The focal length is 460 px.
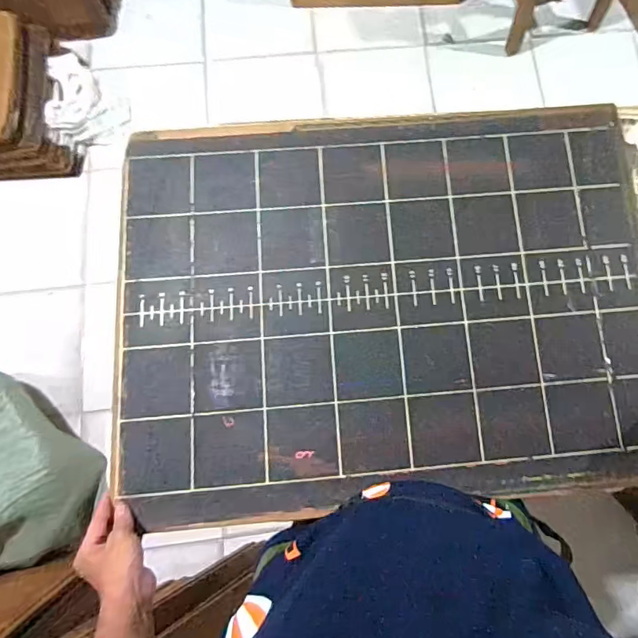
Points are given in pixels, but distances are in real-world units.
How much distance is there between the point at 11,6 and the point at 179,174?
1.50 meters

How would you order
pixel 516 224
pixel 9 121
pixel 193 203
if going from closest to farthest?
pixel 516 224
pixel 193 203
pixel 9 121

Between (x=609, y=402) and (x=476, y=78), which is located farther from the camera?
(x=476, y=78)

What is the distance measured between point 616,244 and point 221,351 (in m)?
0.61

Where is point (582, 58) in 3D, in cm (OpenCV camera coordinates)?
(100.1, -98.7, 161.2)

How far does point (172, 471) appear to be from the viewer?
0.67 metres

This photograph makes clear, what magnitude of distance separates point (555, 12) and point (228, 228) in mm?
1611

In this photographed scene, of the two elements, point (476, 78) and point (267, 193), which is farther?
point (476, 78)

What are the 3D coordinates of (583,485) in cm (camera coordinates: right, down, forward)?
(36.7, 23.1, 59.0)

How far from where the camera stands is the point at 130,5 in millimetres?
1829

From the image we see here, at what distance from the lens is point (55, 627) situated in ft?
3.75

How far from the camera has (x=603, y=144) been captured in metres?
0.69

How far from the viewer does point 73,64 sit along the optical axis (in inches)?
65.36

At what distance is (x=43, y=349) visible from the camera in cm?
162.6

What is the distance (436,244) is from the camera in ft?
2.26

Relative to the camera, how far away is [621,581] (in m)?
1.19

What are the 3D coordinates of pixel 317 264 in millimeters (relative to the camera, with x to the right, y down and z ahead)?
(4, -82, 705)

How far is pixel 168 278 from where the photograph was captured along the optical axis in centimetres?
72.5

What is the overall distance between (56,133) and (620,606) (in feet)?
7.30

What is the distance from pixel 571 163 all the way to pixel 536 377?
0.35 metres

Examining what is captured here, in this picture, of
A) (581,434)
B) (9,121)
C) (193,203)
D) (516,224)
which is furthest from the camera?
(9,121)

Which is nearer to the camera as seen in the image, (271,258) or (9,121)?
(271,258)

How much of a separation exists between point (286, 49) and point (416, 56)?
47.9 cm
